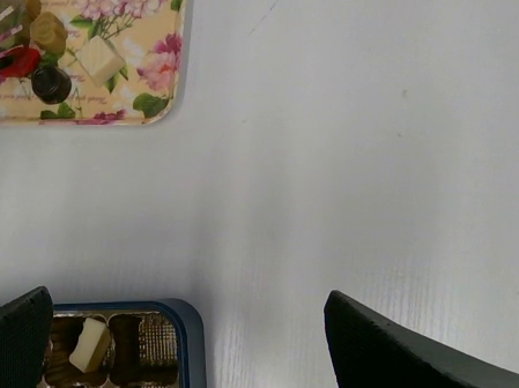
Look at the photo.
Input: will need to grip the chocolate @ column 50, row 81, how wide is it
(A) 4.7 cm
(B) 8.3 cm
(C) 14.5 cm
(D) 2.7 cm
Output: D
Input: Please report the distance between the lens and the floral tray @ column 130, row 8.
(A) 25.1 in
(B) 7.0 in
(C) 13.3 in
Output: C
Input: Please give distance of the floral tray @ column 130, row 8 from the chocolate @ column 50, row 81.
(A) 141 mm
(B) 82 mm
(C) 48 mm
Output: B
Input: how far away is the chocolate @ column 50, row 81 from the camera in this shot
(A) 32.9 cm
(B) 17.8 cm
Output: A
